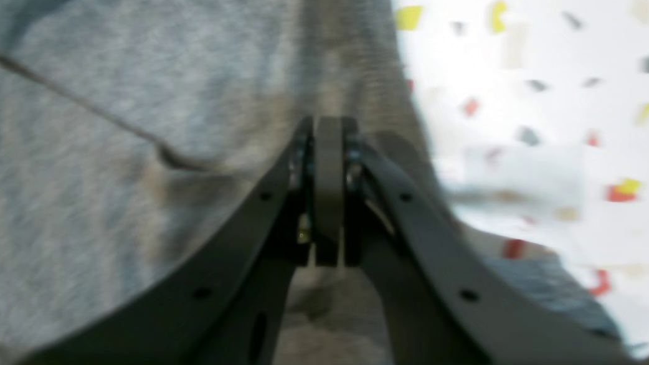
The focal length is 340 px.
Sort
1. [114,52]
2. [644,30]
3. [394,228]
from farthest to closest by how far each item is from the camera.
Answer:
[114,52], [644,30], [394,228]

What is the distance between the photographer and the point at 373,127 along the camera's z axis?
13.4 cm

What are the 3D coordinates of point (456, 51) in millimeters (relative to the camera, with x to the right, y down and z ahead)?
(53, -53, 134)

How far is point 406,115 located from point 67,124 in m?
0.157

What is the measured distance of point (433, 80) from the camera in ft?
0.452

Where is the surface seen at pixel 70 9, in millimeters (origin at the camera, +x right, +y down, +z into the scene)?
(-114, -78, 153)

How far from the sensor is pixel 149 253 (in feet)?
0.532

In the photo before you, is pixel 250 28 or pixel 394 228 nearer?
pixel 394 228

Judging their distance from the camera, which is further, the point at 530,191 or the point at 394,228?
the point at 530,191

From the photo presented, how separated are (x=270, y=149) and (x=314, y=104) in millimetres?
26

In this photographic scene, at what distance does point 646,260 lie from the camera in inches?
5.25

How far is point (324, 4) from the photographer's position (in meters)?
0.131

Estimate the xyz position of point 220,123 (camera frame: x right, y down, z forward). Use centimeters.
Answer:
(-4.4, -2.5, 14.6)

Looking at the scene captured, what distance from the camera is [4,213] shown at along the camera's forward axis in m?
0.196

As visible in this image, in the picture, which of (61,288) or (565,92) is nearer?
(565,92)

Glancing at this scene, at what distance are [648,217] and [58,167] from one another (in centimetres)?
26.6

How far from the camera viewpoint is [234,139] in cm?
14.6

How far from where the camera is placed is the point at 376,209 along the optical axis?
0.084m

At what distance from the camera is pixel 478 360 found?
1.97 inches

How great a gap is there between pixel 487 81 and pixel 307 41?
74mm

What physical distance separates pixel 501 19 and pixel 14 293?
27.2 centimetres

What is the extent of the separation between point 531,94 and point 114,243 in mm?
196

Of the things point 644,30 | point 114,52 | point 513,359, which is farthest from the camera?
point 114,52
